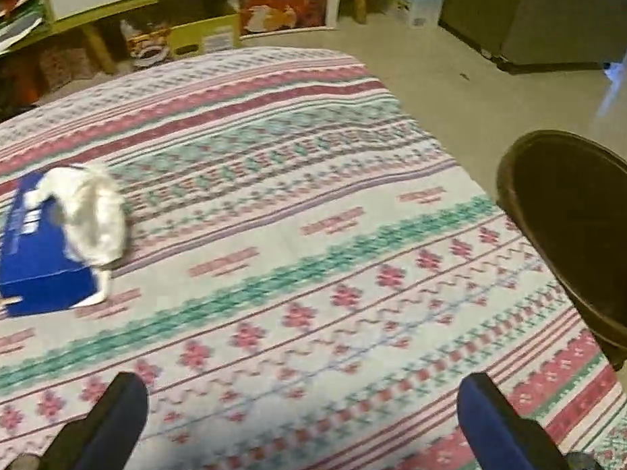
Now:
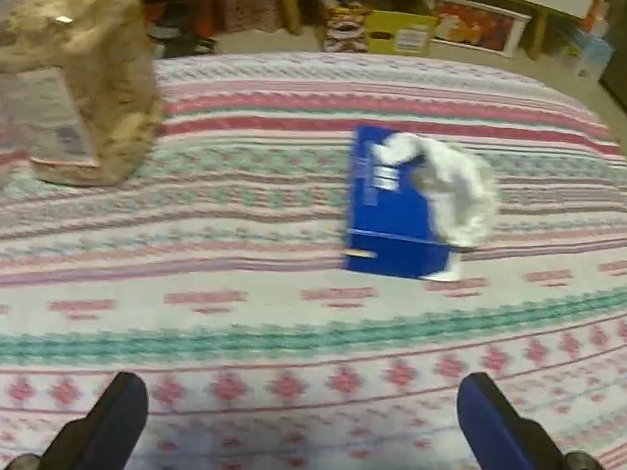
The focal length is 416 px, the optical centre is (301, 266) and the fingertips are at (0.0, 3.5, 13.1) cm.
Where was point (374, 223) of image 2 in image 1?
[18, 270]
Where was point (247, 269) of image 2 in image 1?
out of view
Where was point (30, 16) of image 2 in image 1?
out of view
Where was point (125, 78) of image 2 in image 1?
out of view
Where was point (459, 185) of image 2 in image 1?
[80, 207]
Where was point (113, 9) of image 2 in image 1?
out of view
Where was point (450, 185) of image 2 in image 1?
[72, 212]
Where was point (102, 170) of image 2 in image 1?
out of view
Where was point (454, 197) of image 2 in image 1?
[79, 221]
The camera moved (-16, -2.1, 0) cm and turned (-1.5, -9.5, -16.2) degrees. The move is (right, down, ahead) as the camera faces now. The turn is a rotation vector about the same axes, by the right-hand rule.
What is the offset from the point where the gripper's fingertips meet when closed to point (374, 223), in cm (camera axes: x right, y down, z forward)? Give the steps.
Match in image 1: (18, 270)
Lens distortion: too large to triangulate
Depth by eye ≈ 21.6 cm
Right of the camera = (x - centre x) * depth / focal length = (374 - 301) * 21.6 / 416 = 3.8 cm
Down from the camera = (y - centre y) * depth / focal length = (223 - 266) * 21.6 / 416 = -2.2 cm
From the fingertips = (right, down, depth) - fingertips = (3.8, -2.2, 21.6) - (0.0, 3.5, 13.1) = (3.8, -5.7, 8.5) cm
Between the fingers? no
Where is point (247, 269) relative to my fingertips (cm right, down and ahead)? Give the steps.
Match in image 1: out of view, so can't triangulate
Depth by eye ≈ 21.9 cm
Right of the camera = (x - centre x) * depth / focal length = (247 - 301) * 21.9 / 416 = -2.8 cm
Down from the camera = (y - centre y) * depth / focal length = (269 - 266) * 21.9 / 416 = 0.2 cm
From the fingertips = (right, down, depth) - fingertips = (-2.8, 0.2, 21.9) - (0.0, 3.5, 13.1) = (-2.8, -3.3, 8.8) cm
Between the fingers? no
